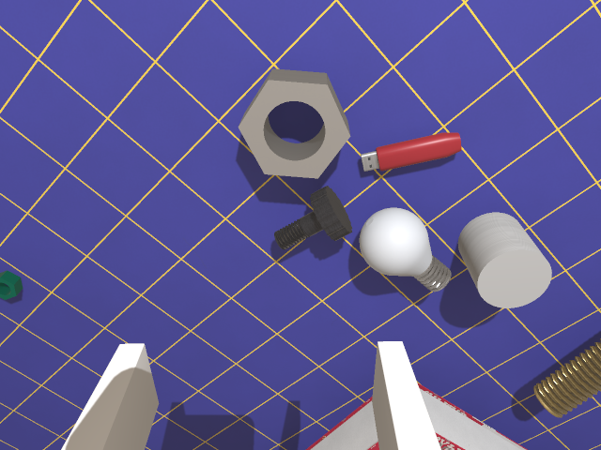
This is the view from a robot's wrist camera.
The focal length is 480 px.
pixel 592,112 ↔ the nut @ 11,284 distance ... 11.3in
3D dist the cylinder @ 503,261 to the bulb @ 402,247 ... 1.7in
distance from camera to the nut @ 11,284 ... 9.7in
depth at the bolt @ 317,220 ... 8.3in
